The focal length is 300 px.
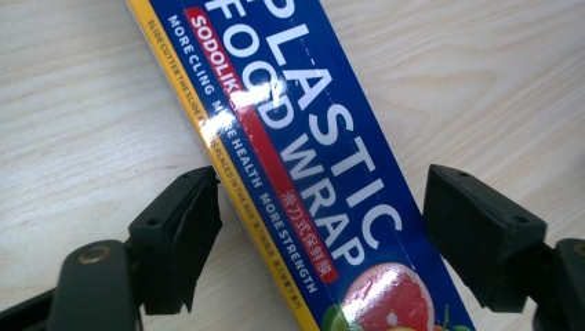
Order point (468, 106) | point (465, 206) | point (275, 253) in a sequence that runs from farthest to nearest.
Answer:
point (468, 106) → point (275, 253) → point (465, 206)

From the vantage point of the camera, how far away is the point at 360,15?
15.0cm

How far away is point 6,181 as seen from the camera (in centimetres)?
10.9

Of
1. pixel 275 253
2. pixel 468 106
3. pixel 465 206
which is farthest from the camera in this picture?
pixel 468 106

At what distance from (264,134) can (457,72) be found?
0.404ft

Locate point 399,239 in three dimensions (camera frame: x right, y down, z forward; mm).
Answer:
(32, 22, 91)

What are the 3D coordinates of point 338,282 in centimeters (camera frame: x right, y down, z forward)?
(1.6, 4.0, 10.4)

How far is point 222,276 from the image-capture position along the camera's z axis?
0.423 ft

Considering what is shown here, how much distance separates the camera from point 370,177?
9.2 cm

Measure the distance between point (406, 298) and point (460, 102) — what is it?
0.121 m

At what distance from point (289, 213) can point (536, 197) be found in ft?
0.529

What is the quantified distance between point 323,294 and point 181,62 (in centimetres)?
9.3

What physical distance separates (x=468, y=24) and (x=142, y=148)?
0.181 m

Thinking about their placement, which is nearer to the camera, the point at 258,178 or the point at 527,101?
the point at 258,178

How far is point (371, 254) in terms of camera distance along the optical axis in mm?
106

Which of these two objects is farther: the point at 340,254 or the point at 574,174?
the point at 574,174

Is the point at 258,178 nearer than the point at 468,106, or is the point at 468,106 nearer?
the point at 258,178

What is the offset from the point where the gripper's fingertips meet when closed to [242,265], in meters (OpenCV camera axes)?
(-0.032, 0.036, 0.018)

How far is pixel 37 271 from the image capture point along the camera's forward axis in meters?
0.111

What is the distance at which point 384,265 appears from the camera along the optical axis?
0.094 metres

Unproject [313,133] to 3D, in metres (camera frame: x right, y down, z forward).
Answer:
(0.008, -0.012, 0.107)

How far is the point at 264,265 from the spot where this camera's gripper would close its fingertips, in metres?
0.047

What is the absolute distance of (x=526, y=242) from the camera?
0.065 m

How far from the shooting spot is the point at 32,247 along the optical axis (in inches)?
4.35

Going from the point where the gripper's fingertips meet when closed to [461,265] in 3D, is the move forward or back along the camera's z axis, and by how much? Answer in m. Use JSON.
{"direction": "back", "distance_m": 0.032}

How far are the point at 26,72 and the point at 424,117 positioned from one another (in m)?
0.175

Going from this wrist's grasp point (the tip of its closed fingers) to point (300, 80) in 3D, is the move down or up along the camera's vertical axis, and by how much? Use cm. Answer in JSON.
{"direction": "up", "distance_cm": 3.8}
